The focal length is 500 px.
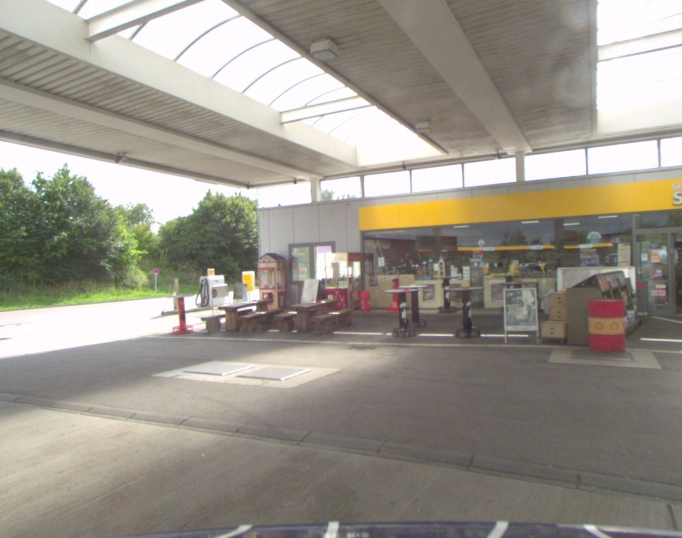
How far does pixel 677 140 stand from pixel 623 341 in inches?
279

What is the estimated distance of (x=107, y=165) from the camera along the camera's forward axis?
1430cm

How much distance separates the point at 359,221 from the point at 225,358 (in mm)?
8357

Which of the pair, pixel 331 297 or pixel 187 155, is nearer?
pixel 187 155

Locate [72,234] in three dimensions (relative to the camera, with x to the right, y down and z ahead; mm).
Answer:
(-16486, -2105, 30252)

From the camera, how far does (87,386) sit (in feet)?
26.0

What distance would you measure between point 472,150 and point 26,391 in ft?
40.4

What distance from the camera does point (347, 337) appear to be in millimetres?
12863

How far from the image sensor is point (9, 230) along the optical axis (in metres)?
29.4

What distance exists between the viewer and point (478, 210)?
50.9ft

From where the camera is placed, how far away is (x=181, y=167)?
1568 cm

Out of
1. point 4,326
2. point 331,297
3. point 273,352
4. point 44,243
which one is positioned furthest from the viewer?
point 44,243

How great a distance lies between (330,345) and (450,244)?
476 inches

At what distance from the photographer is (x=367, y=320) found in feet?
51.7

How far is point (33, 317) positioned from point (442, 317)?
19181 millimetres

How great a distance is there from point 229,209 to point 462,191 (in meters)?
29.8

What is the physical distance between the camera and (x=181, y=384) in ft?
25.5

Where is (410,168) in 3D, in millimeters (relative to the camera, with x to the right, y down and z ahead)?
(2316, -3389, 17011)

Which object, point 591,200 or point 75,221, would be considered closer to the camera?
point 591,200

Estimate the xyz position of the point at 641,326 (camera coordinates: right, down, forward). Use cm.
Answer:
(705, 136, 1182)

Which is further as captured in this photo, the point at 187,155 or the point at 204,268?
the point at 204,268

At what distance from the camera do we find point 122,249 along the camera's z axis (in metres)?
35.2

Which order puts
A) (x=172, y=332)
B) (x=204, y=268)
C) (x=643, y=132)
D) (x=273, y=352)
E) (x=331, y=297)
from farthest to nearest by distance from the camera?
1. (x=204, y=268)
2. (x=331, y=297)
3. (x=172, y=332)
4. (x=643, y=132)
5. (x=273, y=352)
